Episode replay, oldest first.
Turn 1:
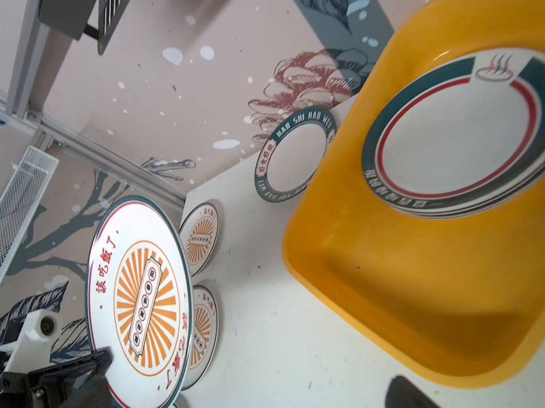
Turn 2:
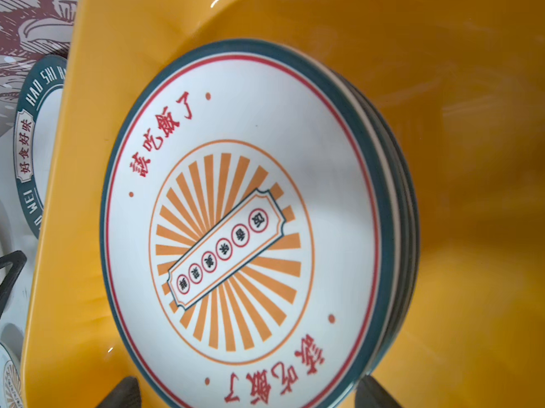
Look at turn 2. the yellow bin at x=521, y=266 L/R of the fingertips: Right.
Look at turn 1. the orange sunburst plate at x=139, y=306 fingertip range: 18.0 cm.
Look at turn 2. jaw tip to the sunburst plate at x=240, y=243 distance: 6.5 cm.
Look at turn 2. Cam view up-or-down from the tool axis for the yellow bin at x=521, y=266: Up.
